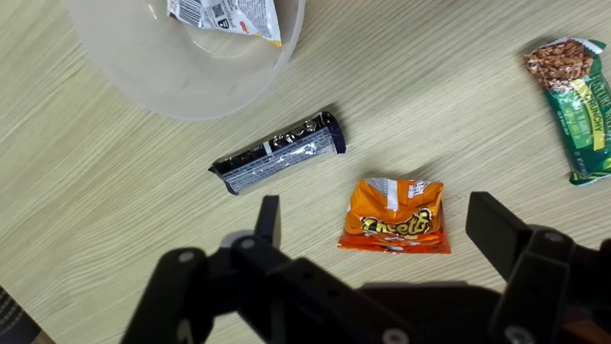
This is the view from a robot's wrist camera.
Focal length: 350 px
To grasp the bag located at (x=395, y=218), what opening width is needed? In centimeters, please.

Roughly 9.3 centimeters.

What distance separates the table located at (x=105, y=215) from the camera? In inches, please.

I'd estimate 18.7 inches.

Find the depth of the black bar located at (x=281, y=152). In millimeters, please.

Roughly 363 millimeters.

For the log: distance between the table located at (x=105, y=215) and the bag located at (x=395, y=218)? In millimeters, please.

They're about 388 millimeters apart.

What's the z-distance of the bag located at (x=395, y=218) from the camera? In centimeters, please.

The bag located at (x=395, y=218) sits about 33.7 centimeters away.

